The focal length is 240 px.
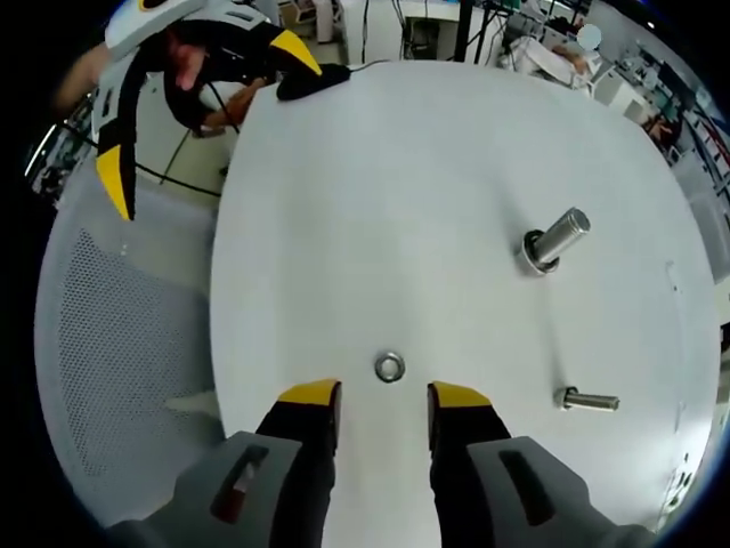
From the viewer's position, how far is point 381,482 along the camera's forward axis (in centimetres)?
12.0

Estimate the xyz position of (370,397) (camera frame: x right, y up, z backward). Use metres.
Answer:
(-0.002, -0.074, -0.141)

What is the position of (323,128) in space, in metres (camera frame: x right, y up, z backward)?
(-0.054, 0.162, -0.220)

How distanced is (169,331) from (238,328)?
0.075 metres

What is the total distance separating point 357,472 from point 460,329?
4.71 inches

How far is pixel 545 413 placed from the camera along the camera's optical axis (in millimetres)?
125

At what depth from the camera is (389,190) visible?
187mm

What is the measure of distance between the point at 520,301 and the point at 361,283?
0.117 metres

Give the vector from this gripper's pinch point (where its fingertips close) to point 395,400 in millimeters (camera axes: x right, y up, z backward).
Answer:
(10, -14, -14)

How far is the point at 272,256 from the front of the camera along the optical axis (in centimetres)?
17.5

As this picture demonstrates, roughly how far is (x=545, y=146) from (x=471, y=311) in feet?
0.770

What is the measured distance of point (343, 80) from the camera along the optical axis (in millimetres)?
255

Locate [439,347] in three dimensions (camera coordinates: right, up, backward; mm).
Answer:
(42, -43, -148)

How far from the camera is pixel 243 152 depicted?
0.220 m

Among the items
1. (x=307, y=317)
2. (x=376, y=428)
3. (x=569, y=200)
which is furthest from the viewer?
(x=569, y=200)

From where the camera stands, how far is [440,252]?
16.8 centimetres

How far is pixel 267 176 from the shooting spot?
0.666ft

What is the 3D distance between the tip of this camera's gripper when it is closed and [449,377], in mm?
48

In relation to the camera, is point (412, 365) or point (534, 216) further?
point (534, 216)

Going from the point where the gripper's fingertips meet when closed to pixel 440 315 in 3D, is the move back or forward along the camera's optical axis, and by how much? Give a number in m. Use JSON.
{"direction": "forward", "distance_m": 0.029}

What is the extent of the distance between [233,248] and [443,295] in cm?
17.1

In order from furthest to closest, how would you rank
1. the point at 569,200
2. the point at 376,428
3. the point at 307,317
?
the point at 569,200
the point at 307,317
the point at 376,428

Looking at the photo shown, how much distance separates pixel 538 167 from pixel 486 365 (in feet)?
0.685

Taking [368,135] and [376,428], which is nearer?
[376,428]

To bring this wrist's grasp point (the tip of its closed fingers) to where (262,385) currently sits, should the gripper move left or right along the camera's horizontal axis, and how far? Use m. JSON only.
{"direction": "left", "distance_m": 0.081}

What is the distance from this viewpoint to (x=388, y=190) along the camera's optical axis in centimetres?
18.7

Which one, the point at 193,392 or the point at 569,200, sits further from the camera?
the point at 569,200
